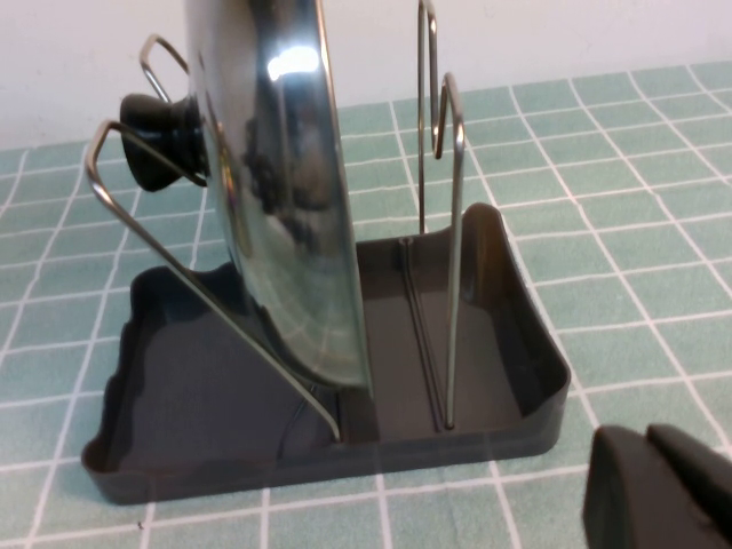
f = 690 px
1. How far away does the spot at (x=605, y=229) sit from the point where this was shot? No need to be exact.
0.53 m.
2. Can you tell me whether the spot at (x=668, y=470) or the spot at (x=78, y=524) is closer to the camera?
The spot at (x=668, y=470).
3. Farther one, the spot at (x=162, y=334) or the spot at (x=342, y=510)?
The spot at (x=162, y=334).
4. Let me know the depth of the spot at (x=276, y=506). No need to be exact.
0.36 m.
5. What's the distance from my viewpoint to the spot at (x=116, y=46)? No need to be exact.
0.64 m.
